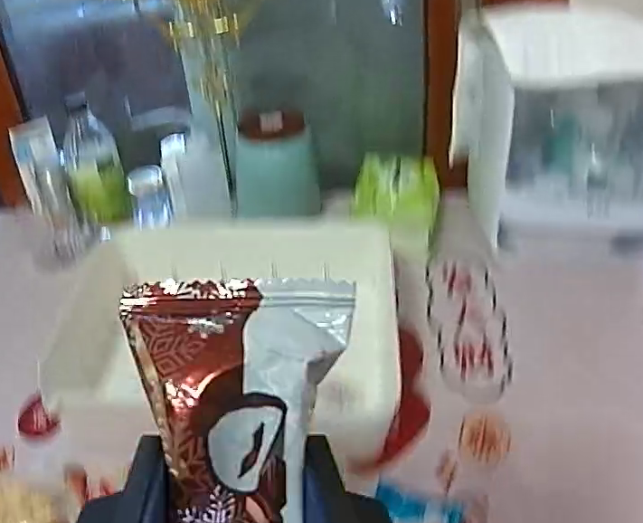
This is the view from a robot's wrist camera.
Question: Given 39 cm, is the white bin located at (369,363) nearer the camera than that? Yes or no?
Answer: No

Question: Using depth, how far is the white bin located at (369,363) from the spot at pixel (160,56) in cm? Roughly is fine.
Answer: 49

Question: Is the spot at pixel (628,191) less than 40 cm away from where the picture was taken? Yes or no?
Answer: No

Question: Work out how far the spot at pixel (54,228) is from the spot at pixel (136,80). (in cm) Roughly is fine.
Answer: 24

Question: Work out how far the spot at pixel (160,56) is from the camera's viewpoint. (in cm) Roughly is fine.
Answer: 70

